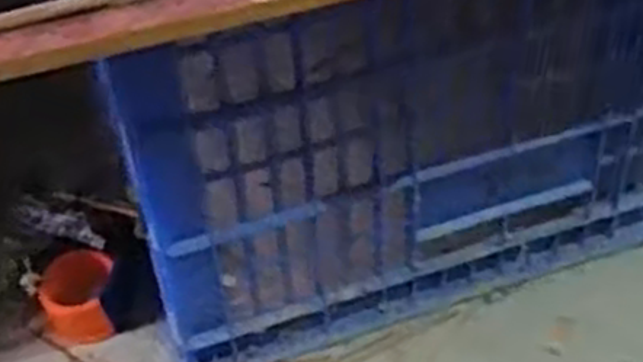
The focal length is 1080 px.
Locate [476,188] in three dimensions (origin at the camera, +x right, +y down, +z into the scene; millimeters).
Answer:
(131, 6, 910)

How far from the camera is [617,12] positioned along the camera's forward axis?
0.807 m

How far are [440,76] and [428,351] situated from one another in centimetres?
26.7

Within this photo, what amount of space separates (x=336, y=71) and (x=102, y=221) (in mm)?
291

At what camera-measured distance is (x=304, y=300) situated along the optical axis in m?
0.928

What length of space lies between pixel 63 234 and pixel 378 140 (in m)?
0.300

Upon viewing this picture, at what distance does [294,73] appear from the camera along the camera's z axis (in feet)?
2.453

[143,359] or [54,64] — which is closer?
[54,64]

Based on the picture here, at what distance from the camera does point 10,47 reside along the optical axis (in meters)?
0.591

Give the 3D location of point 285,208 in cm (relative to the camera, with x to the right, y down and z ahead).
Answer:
(-2.8, 2.1, 84.8)

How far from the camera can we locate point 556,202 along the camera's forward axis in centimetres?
95.8

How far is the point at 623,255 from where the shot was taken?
1019 millimetres

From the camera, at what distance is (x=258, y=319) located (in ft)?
3.024

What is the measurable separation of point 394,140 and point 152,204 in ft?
0.628

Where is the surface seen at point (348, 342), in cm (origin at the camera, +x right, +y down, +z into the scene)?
(2.4, 14.2, 95.8)

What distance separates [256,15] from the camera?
60.2 centimetres

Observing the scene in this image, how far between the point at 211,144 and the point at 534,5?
25.7 centimetres

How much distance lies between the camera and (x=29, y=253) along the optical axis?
0.943 metres

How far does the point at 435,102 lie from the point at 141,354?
13.56 inches
